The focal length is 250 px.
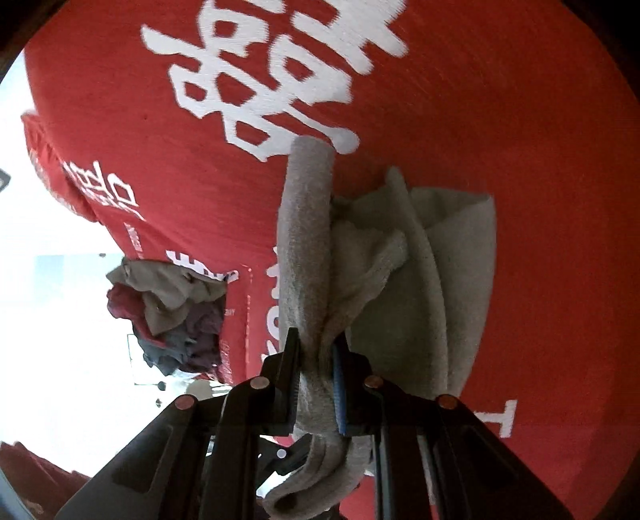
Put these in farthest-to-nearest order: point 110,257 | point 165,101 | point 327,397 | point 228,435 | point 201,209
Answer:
point 110,257 > point 201,209 > point 165,101 > point 327,397 > point 228,435

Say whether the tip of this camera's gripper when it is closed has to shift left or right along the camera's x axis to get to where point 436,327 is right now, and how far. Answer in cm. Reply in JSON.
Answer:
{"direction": "right", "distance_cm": 6.7}

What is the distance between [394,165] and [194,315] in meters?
1.011

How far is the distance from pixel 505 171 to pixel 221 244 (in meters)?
0.504

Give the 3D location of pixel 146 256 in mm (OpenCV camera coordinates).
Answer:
(-703, -61, 851)

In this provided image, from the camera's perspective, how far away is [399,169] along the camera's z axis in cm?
16.9

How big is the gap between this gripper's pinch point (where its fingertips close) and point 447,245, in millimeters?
100

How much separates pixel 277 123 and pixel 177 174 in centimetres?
17.2

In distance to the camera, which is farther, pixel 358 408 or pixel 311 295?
pixel 311 295

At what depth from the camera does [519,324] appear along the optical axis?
0.395 feet

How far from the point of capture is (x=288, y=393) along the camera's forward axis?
0.072 metres

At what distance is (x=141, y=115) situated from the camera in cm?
15.2

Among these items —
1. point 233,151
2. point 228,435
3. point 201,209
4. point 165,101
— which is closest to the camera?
point 228,435

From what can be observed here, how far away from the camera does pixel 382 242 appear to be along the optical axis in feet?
0.443

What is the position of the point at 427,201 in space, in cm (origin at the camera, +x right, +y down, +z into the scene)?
(8.3, -5.2, 16.3)

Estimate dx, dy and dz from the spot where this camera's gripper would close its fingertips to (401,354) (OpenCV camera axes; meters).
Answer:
(0.050, 0.012, 0.004)

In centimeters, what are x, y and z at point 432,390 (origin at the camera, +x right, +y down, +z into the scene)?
(6.6, 6.7, 11.6)

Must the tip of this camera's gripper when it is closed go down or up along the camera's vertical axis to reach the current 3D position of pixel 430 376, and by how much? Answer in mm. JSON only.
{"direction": "down", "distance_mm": 23}

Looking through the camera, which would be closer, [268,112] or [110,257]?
[268,112]

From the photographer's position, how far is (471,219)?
5.43 inches

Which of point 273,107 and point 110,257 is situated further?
point 110,257

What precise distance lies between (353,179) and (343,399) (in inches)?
6.99

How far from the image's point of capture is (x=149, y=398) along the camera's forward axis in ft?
9.185

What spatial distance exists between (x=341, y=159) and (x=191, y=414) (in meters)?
0.187

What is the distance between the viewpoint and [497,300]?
5.47 inches

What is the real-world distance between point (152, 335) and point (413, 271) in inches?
44.68

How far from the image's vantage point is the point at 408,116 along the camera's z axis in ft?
0.397
